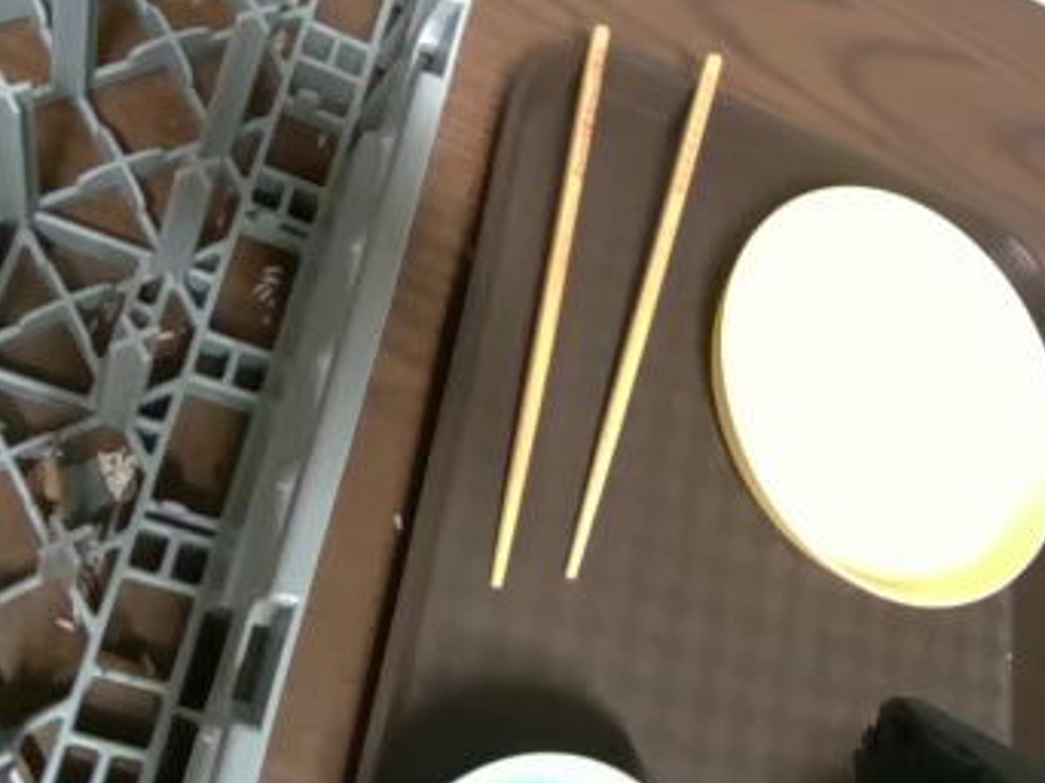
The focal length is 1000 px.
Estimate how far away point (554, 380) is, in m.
0.390
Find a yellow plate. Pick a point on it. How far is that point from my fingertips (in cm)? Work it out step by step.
Where the fingertips would meet: at (389, 747), depth ≈ 9.5 cm
Yellow plate: at (890, 405), depth ≈ 44.1 cm
Ahead = object depth - fingertip depth = 44.1 - 9.5 = 34.6 cm
Right of the fingertips ≈ 22.0 cm
Down from the fingertips ≈ -2.9 cm
Straight-line distance = sqrt(ahead^2 + right^2 + down^2) = sqrt(34.6^2 + 22.0^2 + (-2.9)^2) = 41.1 cm
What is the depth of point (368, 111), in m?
0.349
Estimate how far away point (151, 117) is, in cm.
36.0
